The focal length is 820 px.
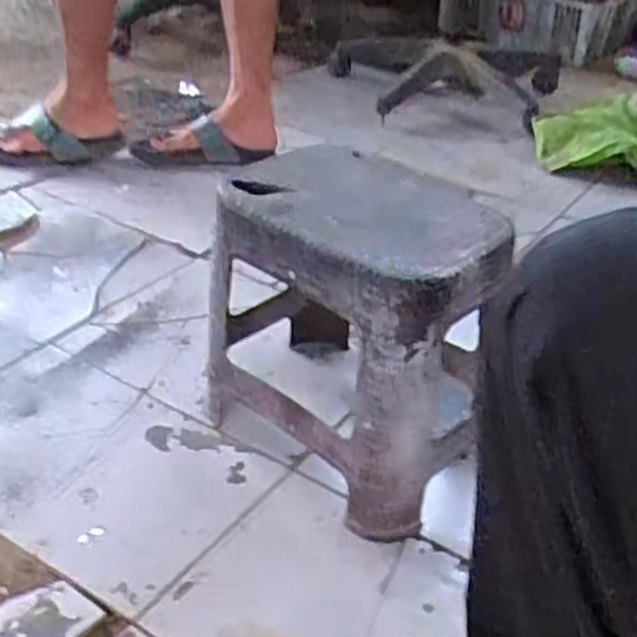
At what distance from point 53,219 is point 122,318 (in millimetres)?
300

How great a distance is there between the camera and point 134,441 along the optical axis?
96.5cm

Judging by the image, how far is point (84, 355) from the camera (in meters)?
1.08

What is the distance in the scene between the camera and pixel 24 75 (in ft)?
6.26

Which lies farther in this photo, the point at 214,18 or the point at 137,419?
the point at 214,18

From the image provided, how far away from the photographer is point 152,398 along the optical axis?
1030 mm

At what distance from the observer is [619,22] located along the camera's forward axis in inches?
84.36

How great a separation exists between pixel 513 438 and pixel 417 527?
42.4cm

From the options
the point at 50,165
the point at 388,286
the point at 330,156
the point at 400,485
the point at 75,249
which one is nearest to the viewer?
the point at 388,286

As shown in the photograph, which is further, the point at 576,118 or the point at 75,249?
the point at 576,118

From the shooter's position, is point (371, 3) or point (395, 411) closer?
point (395, 411)

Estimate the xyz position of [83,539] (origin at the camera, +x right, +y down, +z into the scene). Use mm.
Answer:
(-238, 225, 837)

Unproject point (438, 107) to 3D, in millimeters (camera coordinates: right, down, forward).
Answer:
(256, -443, 1773)

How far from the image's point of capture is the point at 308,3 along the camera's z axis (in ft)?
5.24

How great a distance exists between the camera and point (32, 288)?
1.20m

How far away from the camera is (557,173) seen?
63.73 inches

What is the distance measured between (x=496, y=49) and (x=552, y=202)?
0.56m

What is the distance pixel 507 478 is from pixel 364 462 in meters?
0.34

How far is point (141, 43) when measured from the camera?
204.5 cm

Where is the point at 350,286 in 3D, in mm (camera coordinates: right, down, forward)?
(29, -28, 756)

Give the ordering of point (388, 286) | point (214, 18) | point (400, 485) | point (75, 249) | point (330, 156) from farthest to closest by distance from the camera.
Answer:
point (214, 18) → point (75, 249) → point (330, 156) → point (400, 485) → point (388, 286)

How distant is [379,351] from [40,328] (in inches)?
22.37

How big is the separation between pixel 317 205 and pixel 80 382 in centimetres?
39.7
